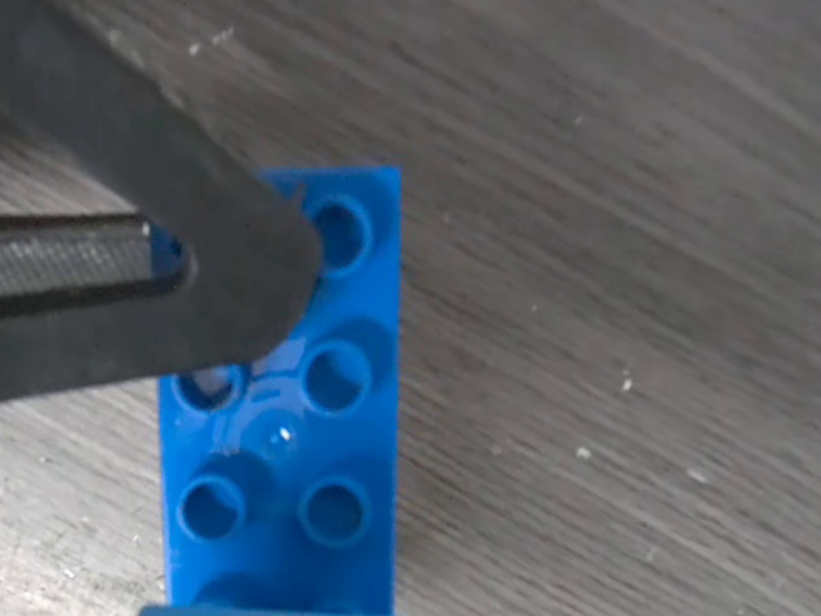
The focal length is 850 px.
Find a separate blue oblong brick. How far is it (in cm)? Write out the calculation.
Location: (284, 426)
Edges: (160, 387), (397, 391)
Apparent size = √((397 − 160)² + (391 − 387)²) = 237 px
Real size ≈ 2.8 cm
Distance from the camera = focal length × real size / apparent size = 850 × 2.8 / 237 = 10.0 cm
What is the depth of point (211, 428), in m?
0.103
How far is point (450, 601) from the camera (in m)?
0.172
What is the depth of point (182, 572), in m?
0.106
